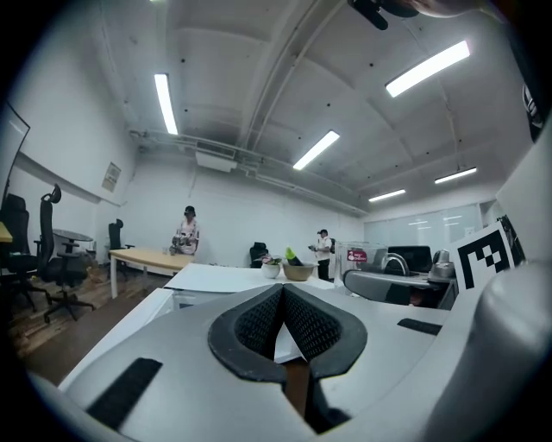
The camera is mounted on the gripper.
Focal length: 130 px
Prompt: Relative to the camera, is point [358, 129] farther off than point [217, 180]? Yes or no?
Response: No

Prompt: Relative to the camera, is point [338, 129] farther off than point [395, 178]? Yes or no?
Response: No

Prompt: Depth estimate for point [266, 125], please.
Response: I'd say 8.5 feet.

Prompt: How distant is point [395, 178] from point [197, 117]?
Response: Straight line: 20.6 feet.

